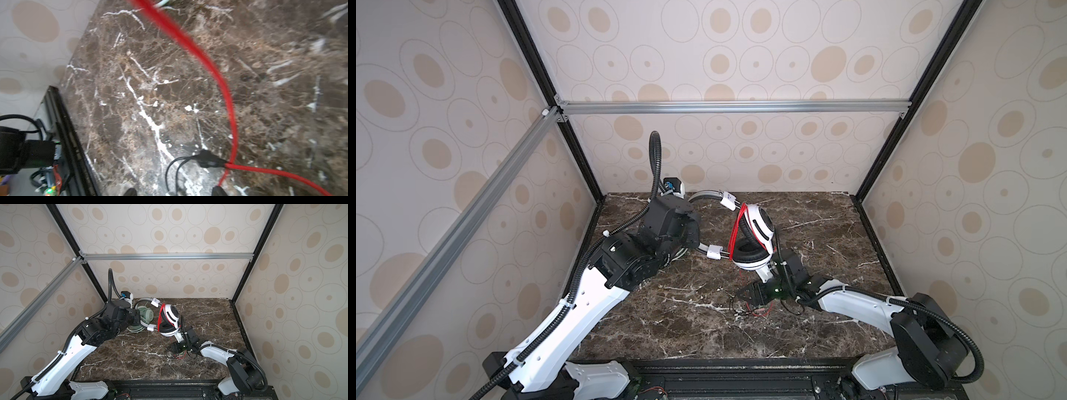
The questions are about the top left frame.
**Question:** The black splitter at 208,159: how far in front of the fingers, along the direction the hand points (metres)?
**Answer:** approximately 0.065 m

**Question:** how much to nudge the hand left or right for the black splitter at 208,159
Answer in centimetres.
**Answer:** right: 4.4 cm

